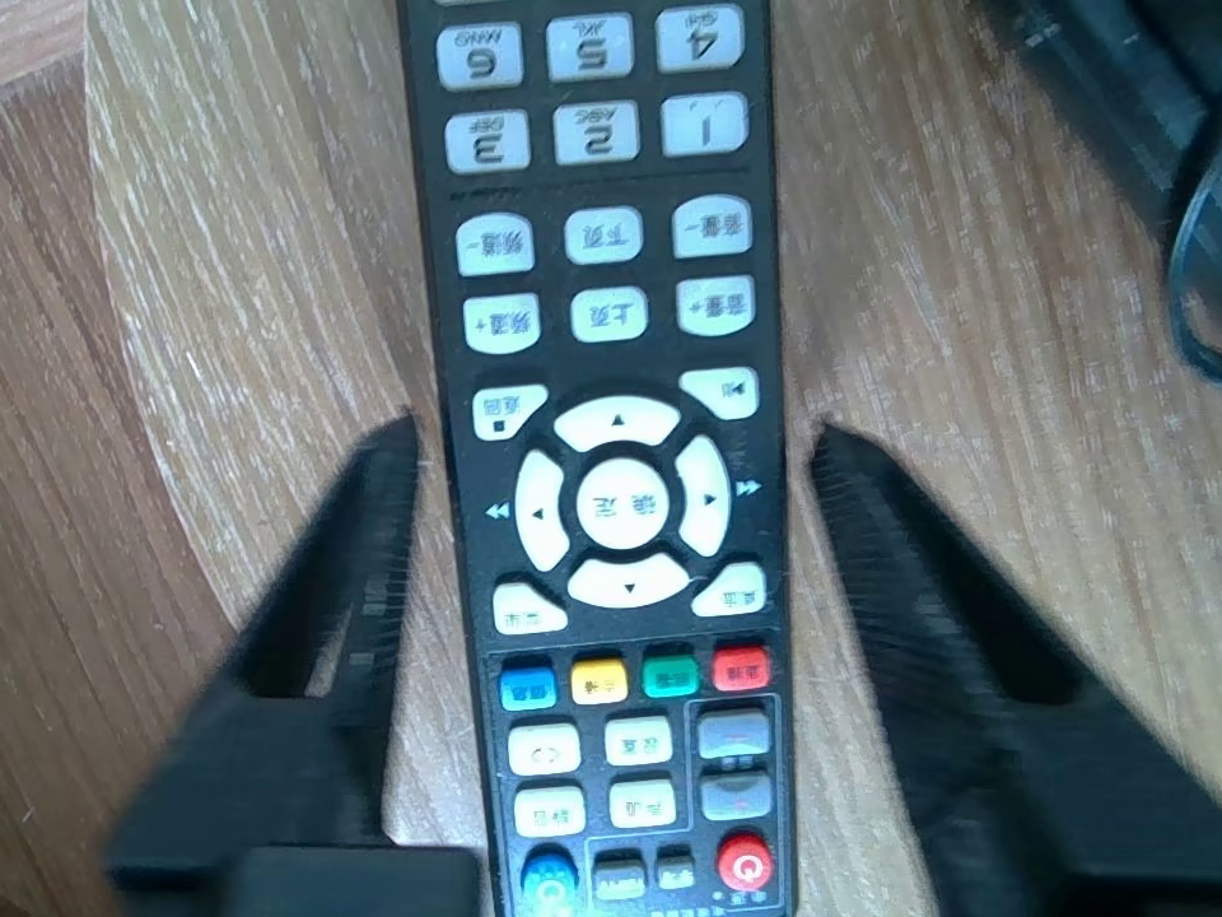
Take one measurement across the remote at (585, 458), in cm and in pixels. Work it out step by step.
Physical size ≈ 4.4 cm
Opposite edges: (447, 463), (783, 451)
Apparent size = √((783 - 447)² + (463 - 451)²) = 336 px
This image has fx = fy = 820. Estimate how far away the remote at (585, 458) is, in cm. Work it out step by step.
Depth = focal length · physical size / apparent size = 820 · 4.4 / 336 = 10.7 cm
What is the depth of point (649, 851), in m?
0.118
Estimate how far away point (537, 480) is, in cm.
10.9
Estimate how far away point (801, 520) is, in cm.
14.3
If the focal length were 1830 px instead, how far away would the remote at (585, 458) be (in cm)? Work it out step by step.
Depth = focal length · physical size / apparent size = 1830 · 4.4 / 336 = 24.0 cm
